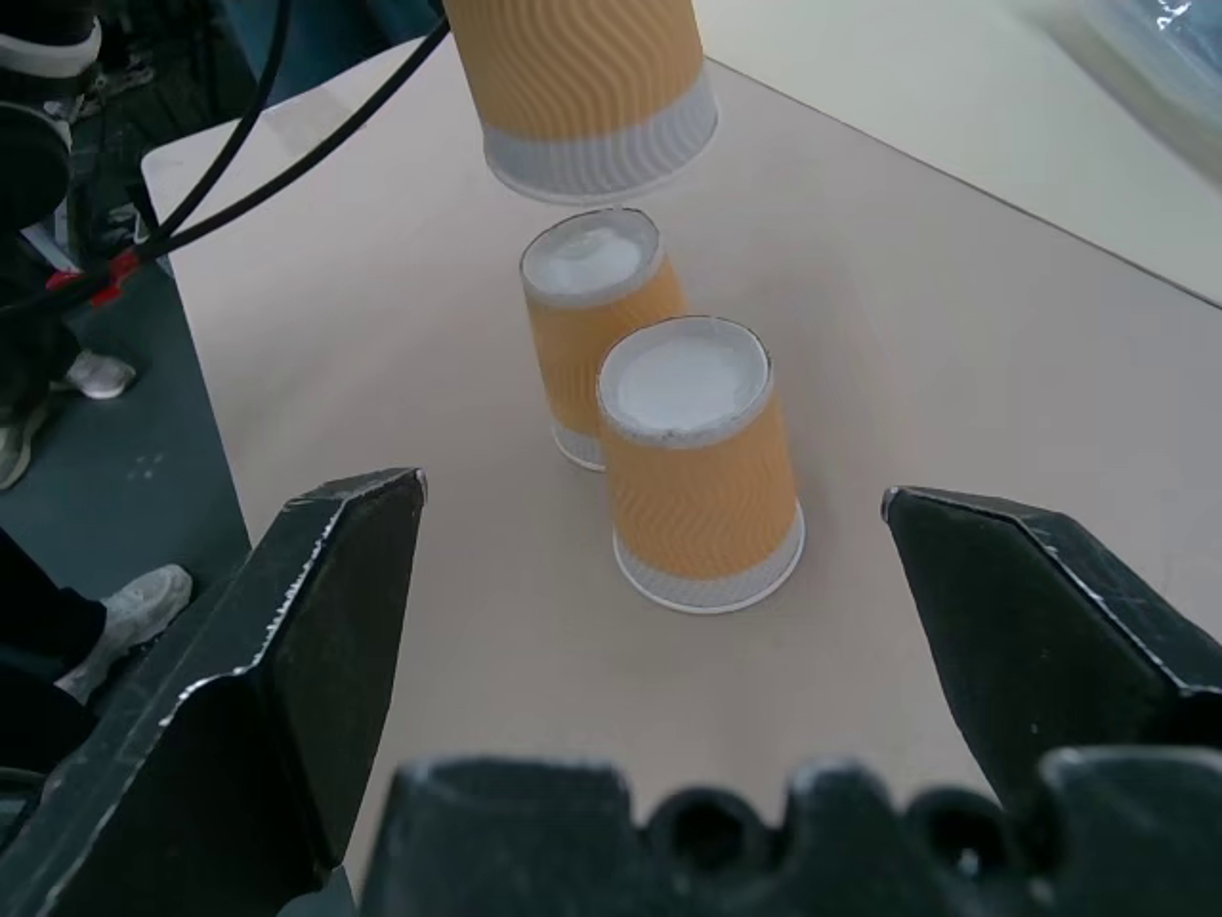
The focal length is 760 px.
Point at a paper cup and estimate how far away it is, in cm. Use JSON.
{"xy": [711, 526], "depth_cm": 23.3}
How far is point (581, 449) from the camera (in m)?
0.310
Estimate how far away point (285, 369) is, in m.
0.401
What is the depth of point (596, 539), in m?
0.293
